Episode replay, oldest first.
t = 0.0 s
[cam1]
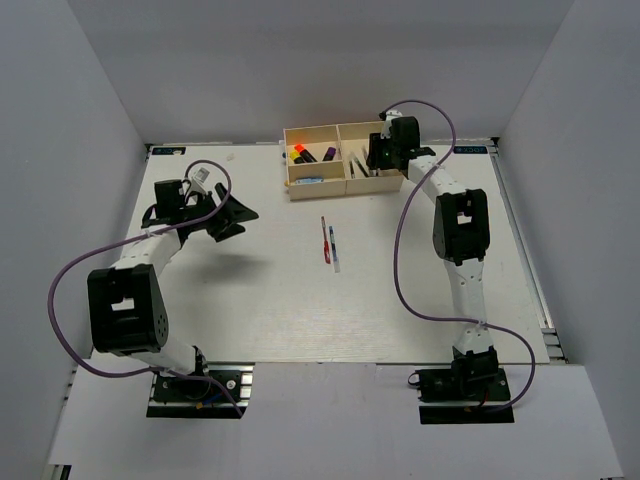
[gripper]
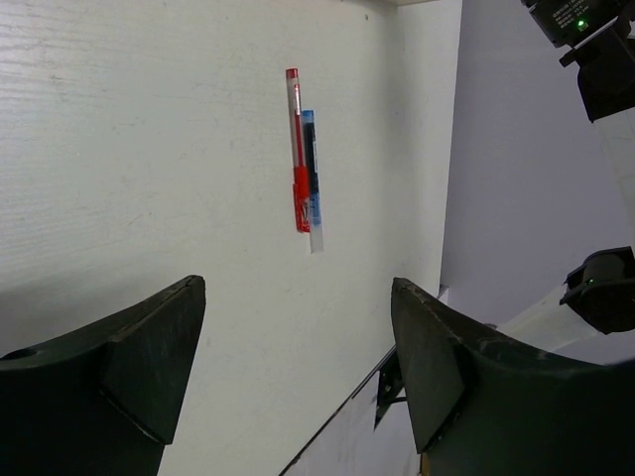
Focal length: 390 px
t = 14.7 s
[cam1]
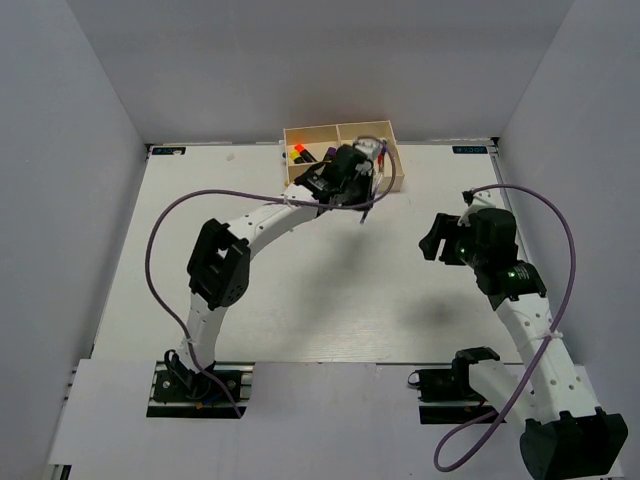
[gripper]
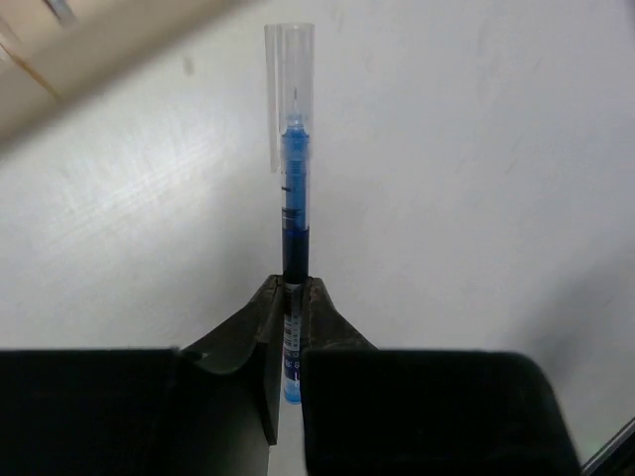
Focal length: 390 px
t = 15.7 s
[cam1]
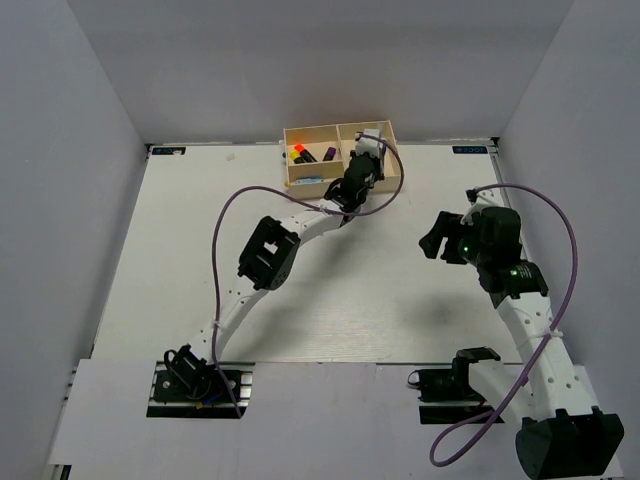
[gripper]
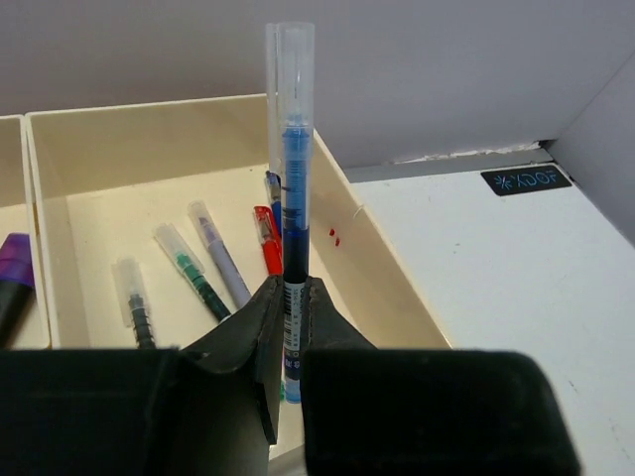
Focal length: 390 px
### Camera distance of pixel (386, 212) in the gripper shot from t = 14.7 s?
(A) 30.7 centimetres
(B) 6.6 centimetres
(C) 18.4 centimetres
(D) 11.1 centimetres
(A) 30.7 centimetres

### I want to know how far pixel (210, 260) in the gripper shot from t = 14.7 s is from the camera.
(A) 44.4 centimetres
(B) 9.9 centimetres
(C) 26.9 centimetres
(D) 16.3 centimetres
(C) 26.9 centimetres

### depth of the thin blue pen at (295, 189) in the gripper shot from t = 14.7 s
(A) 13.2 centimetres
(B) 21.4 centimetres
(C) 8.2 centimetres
(A) 13.2 centimetres

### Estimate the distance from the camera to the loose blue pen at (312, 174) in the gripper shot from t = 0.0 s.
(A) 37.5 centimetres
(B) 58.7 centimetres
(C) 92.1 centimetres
(A) 37.5 centimetres

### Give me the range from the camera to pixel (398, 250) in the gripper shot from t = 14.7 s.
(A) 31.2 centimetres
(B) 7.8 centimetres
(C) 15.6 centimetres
(A) 31.2 centimetres

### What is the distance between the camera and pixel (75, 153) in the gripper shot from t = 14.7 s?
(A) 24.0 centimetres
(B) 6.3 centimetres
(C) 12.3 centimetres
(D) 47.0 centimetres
(A) 24.0 centimetres

